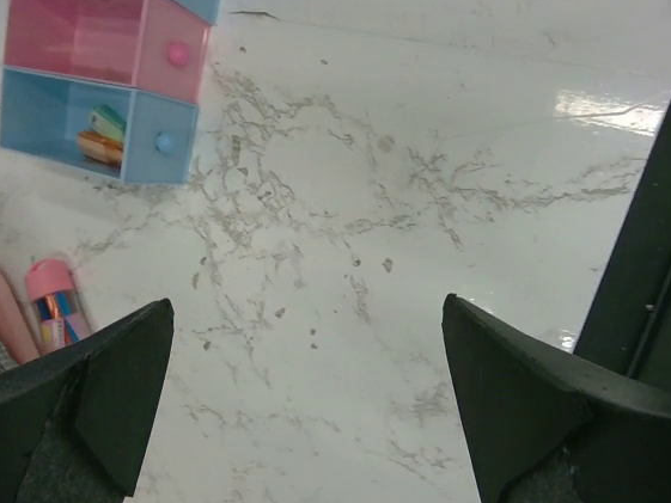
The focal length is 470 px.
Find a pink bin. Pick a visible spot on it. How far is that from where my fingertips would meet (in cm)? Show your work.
Where the fingertips would meet: pixel (305, 306), depth: about 14.9 cm
Pink bin: pixel (116, 31), depth: about 45.5 cm
Ahead = object depth - fingertip depth = 45.5 - 14.9 = 30.6 cm
Right of the fingertips: about -18.9 cm
Down from the fingertips: about -23.1 cm
Total distance = sqrt(ahead^2 + right^2 + down^2) = sqrt(30.6^2 + (-18.9)^2 + (-23.1)^2) = 42.7 cm
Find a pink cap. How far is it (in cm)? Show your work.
Position in the image: (49, 276)
Edges: (43, 261), (52, 293)
Size in the image = sqrt((52 - 43)^2 + (293 - 261)^2) = 33 px
Real size: about 3.5 cm
Distance from the camera = focal length * real size / size in the image = 470 * 3.5 / 33 = 49.8 cm
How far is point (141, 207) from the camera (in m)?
0.46
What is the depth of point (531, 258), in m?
0.32
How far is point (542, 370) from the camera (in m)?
0.09
